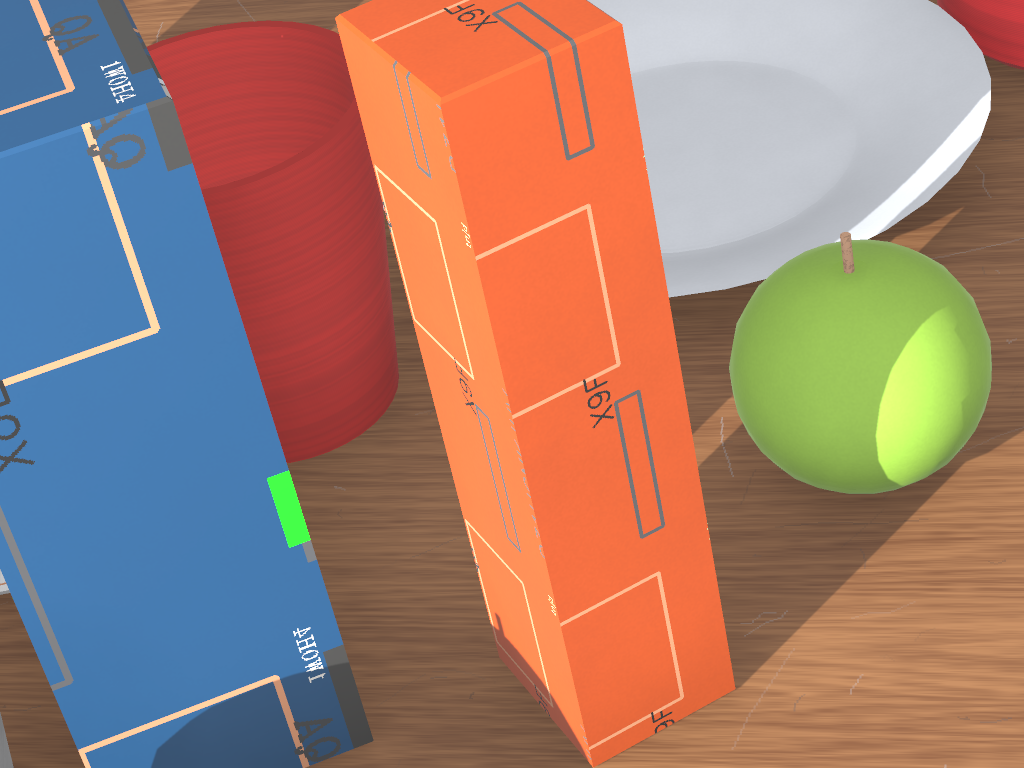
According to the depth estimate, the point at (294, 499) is 47.7cm from the camera.
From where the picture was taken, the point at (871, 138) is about 67.0cm away.
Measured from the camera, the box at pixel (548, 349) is 44.0cm away.
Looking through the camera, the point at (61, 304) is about 43.4cm away.
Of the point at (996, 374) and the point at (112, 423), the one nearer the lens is the point at (112, 423).
